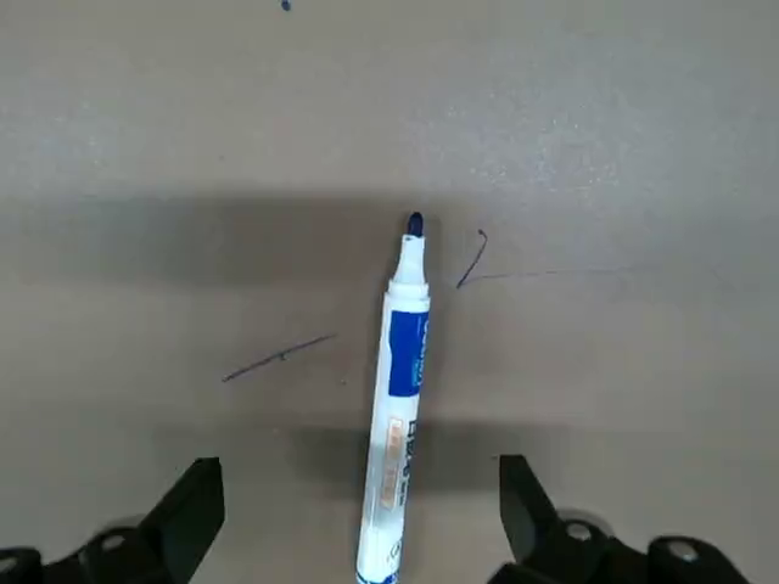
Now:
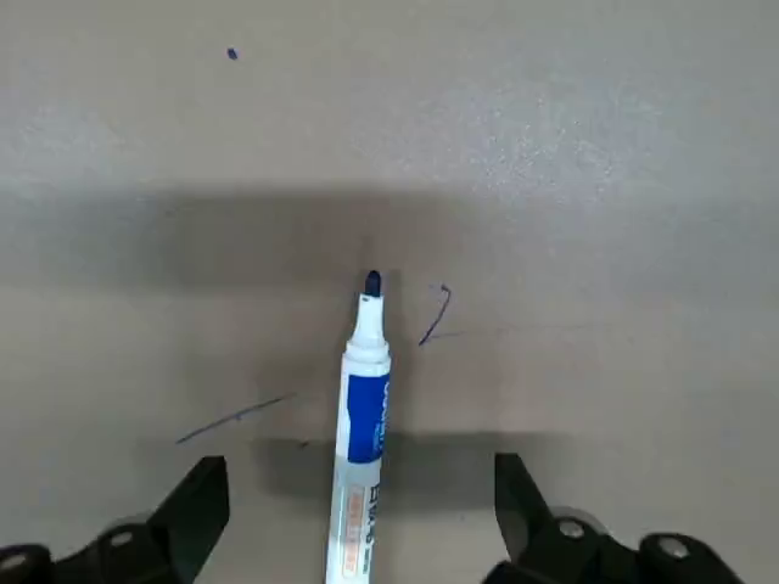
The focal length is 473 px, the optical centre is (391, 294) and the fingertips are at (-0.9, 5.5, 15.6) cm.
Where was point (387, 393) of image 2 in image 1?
[427, 331]
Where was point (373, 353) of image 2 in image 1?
[414, 290]
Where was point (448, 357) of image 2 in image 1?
[484, 299]
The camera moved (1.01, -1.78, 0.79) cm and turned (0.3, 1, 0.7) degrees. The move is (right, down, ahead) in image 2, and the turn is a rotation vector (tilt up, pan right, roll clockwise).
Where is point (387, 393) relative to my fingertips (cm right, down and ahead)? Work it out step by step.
Match in image 1: (427, 331)
Lens distortion: small
Without the rotation = (427, 331) rotated by (-0.3, -1, -0.7) degrees = (419, 333)
Disparity in y = 333 - 393 = -60 px
Pixels from centre = 333 - 294 = 39 px
Depth = (focal length · move down - pixels from centre · move ahead) / disparity = (473 · (-1.78) - 39 · 0.79) / (-60) = (-841.94 - 30.81) / (-60) = -872.75 / (-60) = 14.5 cm
Right of the camera = (x - centre x) · depth / focal length = (387 - 391) · 14.5 / 473 = -0.1 cm
Down from the camera = (y - centre y) · depth / focal length = (393 - 294) · 14.5 / 473 = 3.0 cm
From the fingertips = (right, down, depth) - fingertips = (-0.1, 3.0, 14.5) - (-0.9, 5.5, 15.6) = (0.8, -2.5, -1.1) cm
Would the fingertips close on that exact spot? no
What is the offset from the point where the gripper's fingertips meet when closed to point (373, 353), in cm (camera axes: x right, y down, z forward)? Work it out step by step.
Match in image 1: (414, 290)
Lens distortion: small
Without the rotation = (414, 290) rotated by (-0.3, -1, -0.7) degrees = (406, 292)
Disparity in y = 292 - 353 = -61 px
Pixels from centre = 292 - 294 = -2 px
Depth = (focal length · move down - pixels from centre · move ahead) / disparity = (473 · (-1.78) - (-2) · 0.79) / (-61) = (-841.94 - (-1.58)) / (-61) = -840.36 / (-61) = 13.8 cm
Right of the camera = (x - centre x) · depth / focal length = (373 - 391) · 13.8 / 473 = -0.5 cm
Down from the camera = (y - centre y) · depth / focal length = (353 - 294) · 13.8 / 473 = 1.7 cm
From the fingertips = (right, down, depth) - fingertips = (-0.5, 1.7, 13.8) - (-0.9, 5.5, 15.6) = (0.4, -3.8, -1.8) cm
Would the fingertips close on that exact spot? no
